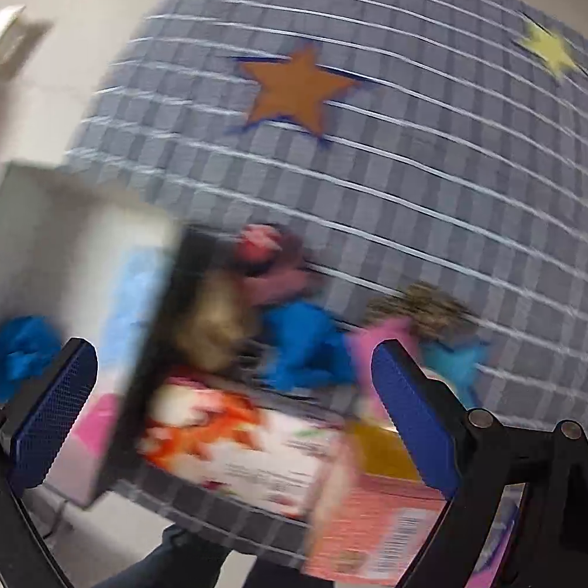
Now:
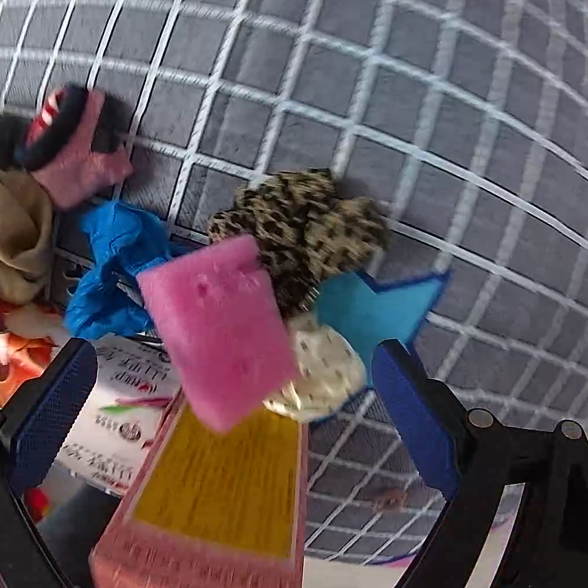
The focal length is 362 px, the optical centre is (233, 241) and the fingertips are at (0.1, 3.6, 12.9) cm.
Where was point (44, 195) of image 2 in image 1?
[245, 294]
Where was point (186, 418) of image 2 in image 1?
[365, 436]
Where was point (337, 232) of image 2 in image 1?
[435, 314]
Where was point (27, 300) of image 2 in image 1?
[218, 369]
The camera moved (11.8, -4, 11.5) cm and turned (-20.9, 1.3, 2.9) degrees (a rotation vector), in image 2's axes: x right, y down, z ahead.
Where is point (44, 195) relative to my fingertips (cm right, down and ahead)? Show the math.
Match in image 1: (245, 294)
Lens distortion: too large to triangulate
Estimated depth ≈ 18.3 cm
Right of the camera ≈ -10.7 cm
Down from the camera ≈ -2.6 cm
Offset = (right, down, depth) - fingertips = (-10.7, -2.6, 18.3) - (0.1, 3.6, 12.9) = (-10.8, -6.2, 5.4) cm
Between the fingers? no
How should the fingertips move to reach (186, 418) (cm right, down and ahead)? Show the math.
Match in image 1: (365, 436)
Lens distortion: too large to triangulate
Estimated depth ≈ 17.4 cm
Right of the camera ≈ -2.5 cm
Down from the camera ≈ 9.4 cm
Offset = (right, down, depth) - fingertips = (-2.5, 9.4, 17.4) - (0.1, 3.6, 12.9) = (-2.6, 5.8, 4.5) cm
Between the fingers? no
